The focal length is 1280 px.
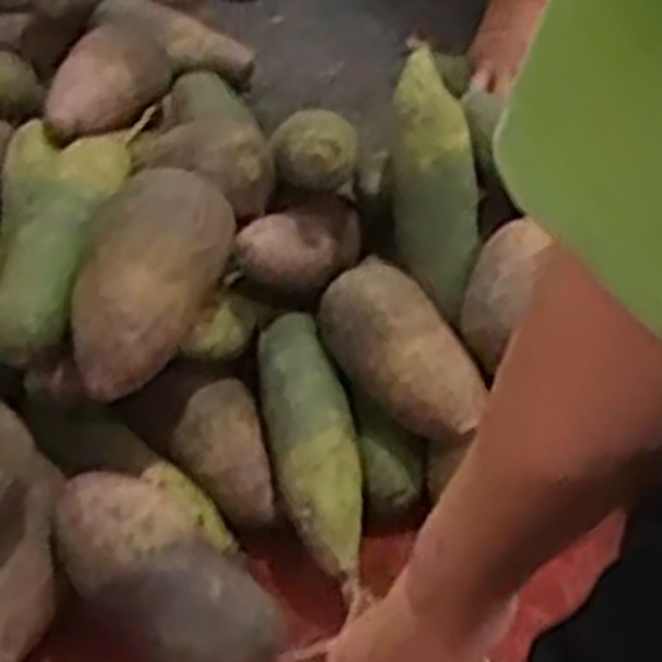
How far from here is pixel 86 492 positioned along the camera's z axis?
767mm

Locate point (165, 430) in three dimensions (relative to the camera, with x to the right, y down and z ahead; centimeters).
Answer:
(-10.3, 6.1, 83.3)

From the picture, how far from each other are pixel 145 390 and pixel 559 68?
0.518 metres

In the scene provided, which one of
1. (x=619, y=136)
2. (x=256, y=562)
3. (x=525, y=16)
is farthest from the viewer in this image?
(x=525, y=16)

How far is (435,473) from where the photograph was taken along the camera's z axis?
0.814m

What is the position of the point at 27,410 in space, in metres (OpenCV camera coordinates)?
(-0.182, 0.046, 0.802)

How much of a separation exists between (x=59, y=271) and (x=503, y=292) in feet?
0.909

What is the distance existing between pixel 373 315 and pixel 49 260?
20.3 cm

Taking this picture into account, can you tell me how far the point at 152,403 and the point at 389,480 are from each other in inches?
6.18

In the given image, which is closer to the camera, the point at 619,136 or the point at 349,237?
the point at 619,136

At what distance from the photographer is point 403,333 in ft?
2.636

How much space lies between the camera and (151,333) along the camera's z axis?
76.8 cm

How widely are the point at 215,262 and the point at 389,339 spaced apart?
0.386ft

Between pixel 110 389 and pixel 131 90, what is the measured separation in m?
0.335

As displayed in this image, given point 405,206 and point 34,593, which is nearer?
point 34,593

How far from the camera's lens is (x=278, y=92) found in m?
1.247

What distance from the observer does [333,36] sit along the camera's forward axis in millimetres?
1292

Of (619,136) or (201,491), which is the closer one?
(619,136)

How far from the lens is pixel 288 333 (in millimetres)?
842

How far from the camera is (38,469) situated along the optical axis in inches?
30.23

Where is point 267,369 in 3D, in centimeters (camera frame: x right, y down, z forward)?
(-4.1, 2.4, 86.7)

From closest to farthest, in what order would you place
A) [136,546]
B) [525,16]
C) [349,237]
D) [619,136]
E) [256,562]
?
[619,136] < [136,546] < [256,562] < [349,237] < [525,16]

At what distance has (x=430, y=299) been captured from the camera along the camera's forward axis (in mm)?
827
